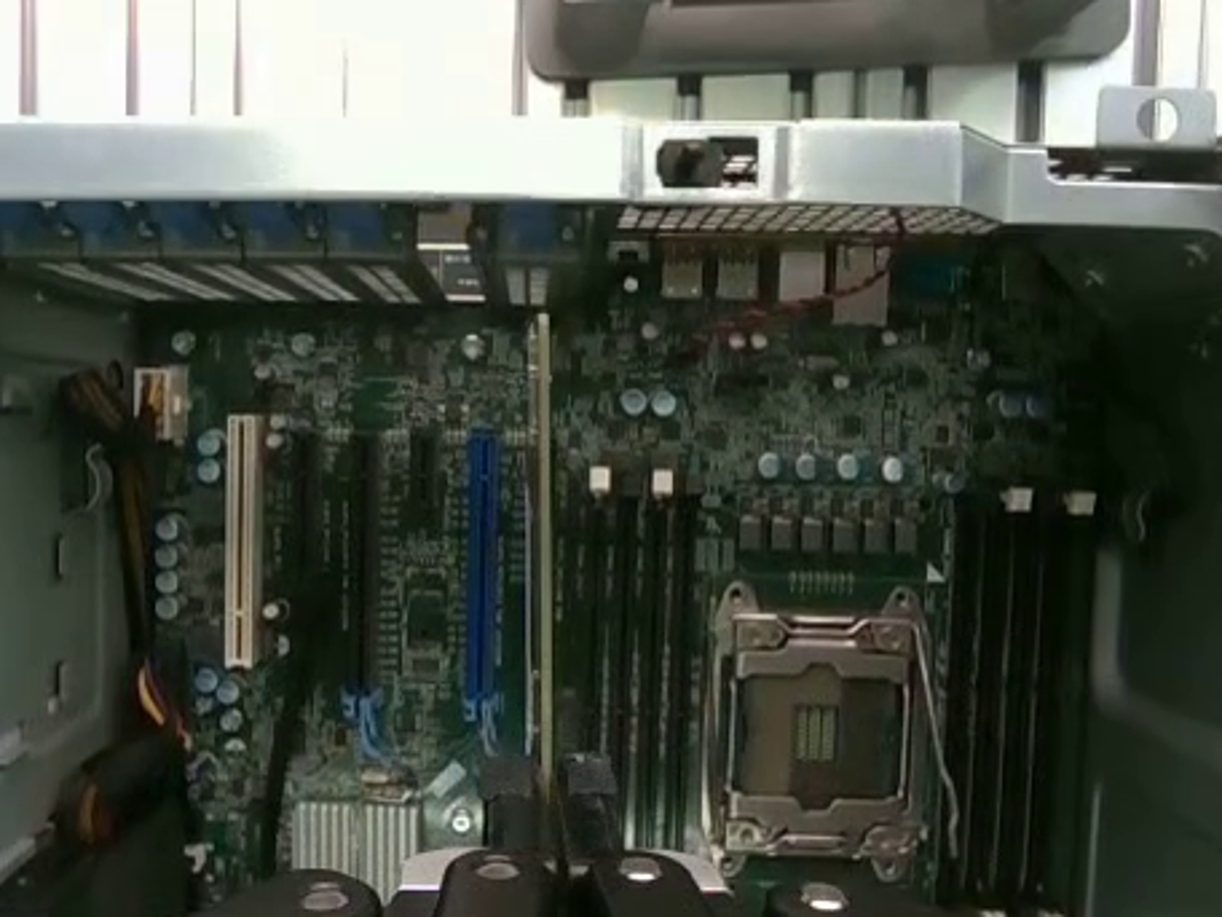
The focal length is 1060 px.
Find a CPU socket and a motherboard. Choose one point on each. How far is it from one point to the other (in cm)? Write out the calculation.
CPU socket: pixel (818, 701), depth ≈ 35.9 cm
Motherboard: pixel (639, 526), depth ≈ 35.9 cm
Offset across the image ≈ 8.5 cm
Depth offset = 35.9 - 35.9 = 0.0 cm
Total distance = √(offset across the image² + depth offset²) = √(8.5² + 0.0²) = 8.5 cm
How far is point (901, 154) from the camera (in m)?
0.207
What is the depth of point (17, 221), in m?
0.248
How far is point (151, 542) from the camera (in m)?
0.365
